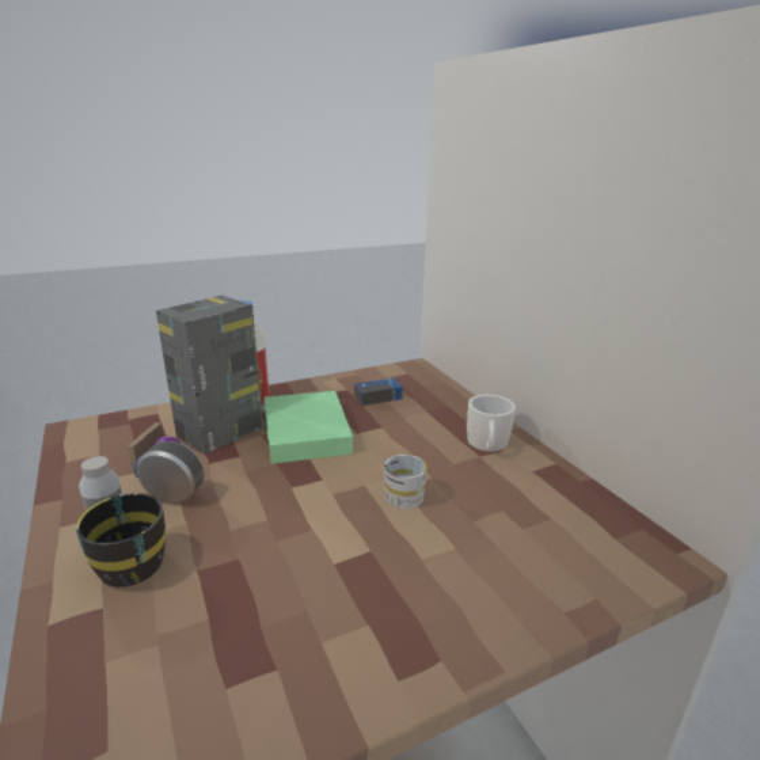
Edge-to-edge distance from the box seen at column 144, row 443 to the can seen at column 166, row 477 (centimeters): 6.2
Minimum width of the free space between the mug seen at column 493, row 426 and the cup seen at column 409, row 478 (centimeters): 13.7
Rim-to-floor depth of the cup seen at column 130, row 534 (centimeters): 6.3
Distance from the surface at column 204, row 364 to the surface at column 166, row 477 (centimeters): 17.8
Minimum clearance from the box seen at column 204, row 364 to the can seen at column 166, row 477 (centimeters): 9.2
